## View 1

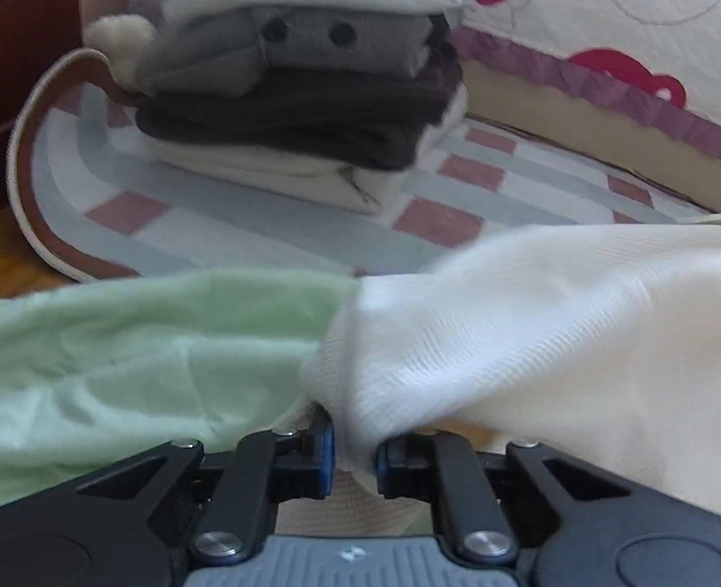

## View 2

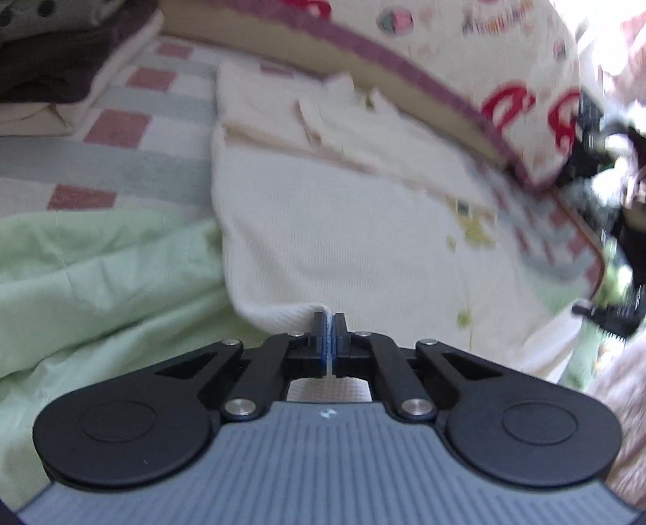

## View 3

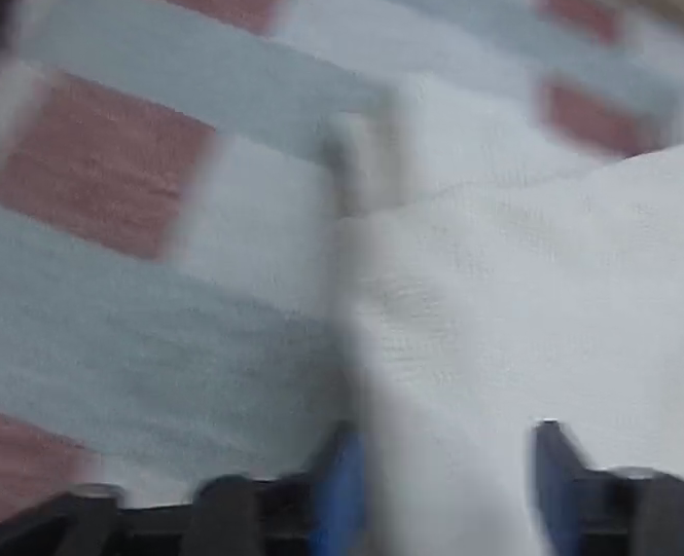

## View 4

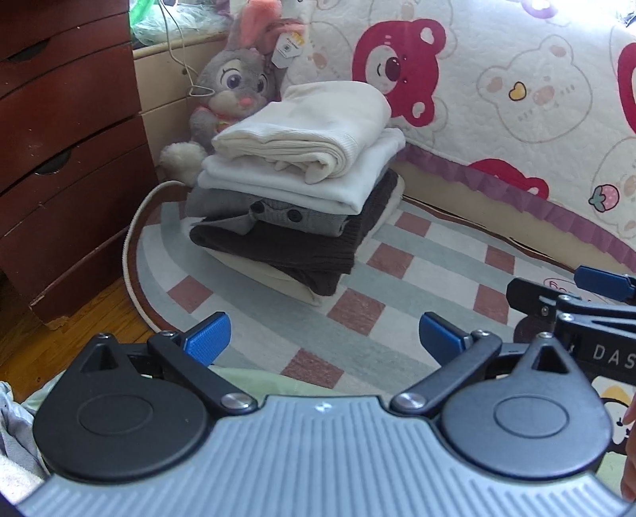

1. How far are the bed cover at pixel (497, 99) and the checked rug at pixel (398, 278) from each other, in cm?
41.0 cm or so.
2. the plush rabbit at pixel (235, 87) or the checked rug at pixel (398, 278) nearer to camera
The checked rug is closer.
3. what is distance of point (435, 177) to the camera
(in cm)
Looks like 63.5 cm.
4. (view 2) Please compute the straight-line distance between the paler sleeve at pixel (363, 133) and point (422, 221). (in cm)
It comes to 17.3 cm.
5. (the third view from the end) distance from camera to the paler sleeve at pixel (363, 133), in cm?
About 45.6 cm from the camera.
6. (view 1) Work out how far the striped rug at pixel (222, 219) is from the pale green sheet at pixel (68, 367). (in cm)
Looks like 19.5 cm.
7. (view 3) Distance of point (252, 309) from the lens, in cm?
Estimated at 24.8 cm.
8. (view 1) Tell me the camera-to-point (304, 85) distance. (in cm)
The camera is 34.3 cm from point (304, 85).
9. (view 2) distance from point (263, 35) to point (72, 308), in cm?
Somewhere around 60.4 cm.
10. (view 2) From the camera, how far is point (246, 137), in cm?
That's 34.4 cm.
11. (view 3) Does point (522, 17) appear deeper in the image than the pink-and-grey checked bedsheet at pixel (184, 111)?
Yep.
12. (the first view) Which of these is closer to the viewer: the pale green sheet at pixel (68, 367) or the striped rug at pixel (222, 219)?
The pale green sheet is the nearer one.
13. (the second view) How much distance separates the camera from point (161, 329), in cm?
It's roughly 16.3 cm from the lens.
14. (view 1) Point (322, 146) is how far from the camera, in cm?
36.7 cm from the camera.
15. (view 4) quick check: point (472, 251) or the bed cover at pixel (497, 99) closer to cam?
Going with the bed cover at pixel (497, 99).
